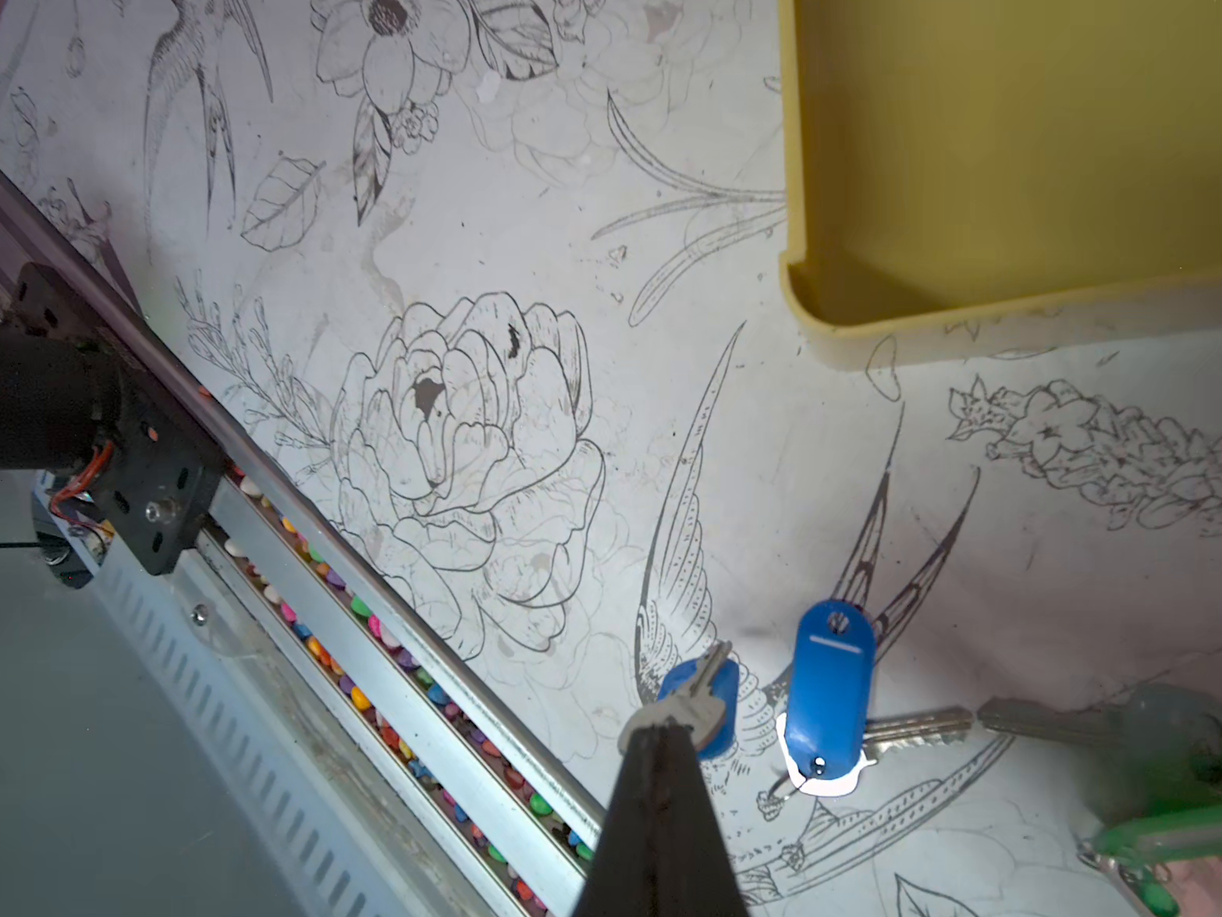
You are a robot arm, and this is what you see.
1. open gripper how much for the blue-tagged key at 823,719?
2.2 cm
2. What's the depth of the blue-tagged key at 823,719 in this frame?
15.3 cm
